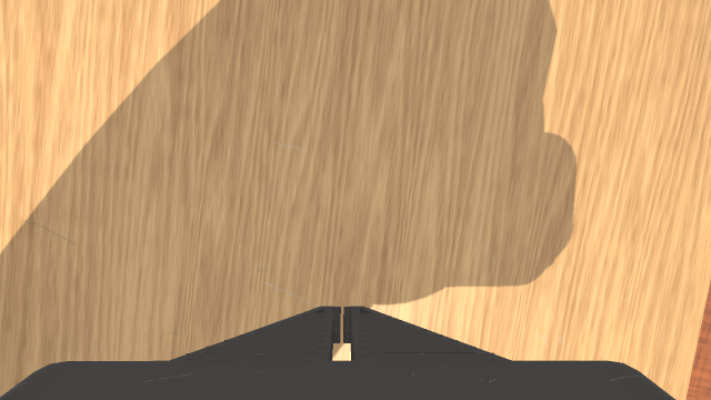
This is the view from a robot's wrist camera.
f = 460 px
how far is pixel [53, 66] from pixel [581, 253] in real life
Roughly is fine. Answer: 197 mm
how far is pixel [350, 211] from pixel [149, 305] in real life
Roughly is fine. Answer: 79 mm
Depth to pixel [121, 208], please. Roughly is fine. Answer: 161 mm
